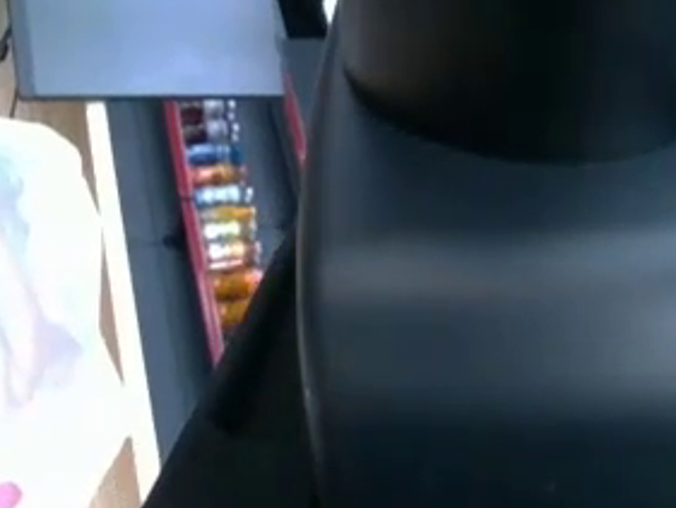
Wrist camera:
Query: Estimate how far from the lens pixel (215, 37) is. I need it in centimetres.
Result: Around 89.9 cm.
Query: Please give distance of pixel (200, 347) from pixel (63, 350). I need it in centimetres.
Result: Close to 160.1 cm.
Query: What's the z-distance of pixel (63, 350) from the camera? I need it in centimetres.
Result: The camera is 66.8 cm from pixel (63, 350).
Query: How much distance separates the camera from pixel (200, 347)? I need it in centimetres.
Result: Estimated at 225.1 cm.
Query: Please identify which of pixel (453, 92) and pixel (203, 186) is nearest the camera.
Result: It looks like pixel (453, 92) is nearer.
Query: What is the depth value of pixel (369, 49)? I need it in centimetres.
Result: Close to 6.0 cm.
Query: distance from camera to pixel (407, 107)? I need it in centimetres.
Result: Close to 5.9 cm.
Query: What's the spatial distance between pixel (215, 37) and pixel (453, 92)? I need it in centimetres.
Result: Close to 88.5 cm.
